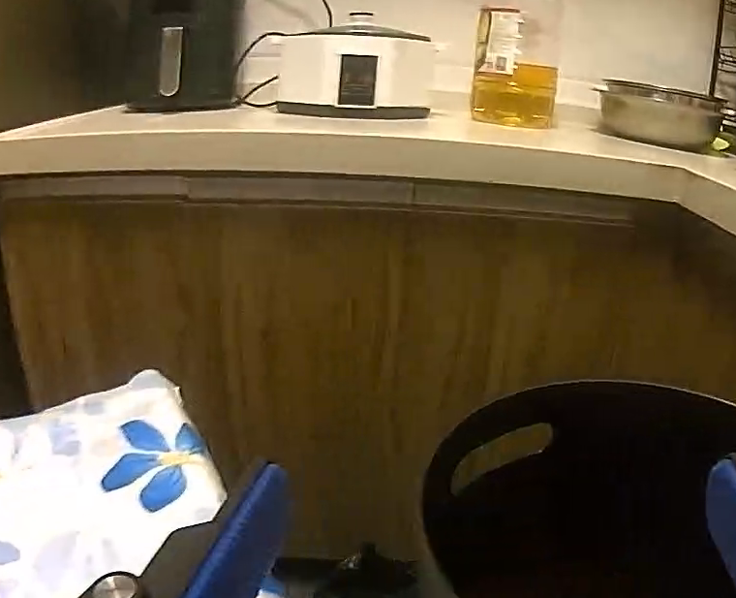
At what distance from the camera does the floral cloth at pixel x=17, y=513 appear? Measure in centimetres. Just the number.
31.2

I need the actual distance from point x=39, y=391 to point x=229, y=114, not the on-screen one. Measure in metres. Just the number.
0.529

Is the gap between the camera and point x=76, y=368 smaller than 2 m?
yes

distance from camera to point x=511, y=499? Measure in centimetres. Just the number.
32.7

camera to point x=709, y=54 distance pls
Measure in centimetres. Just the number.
112.9

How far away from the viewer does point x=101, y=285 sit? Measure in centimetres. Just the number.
78.8

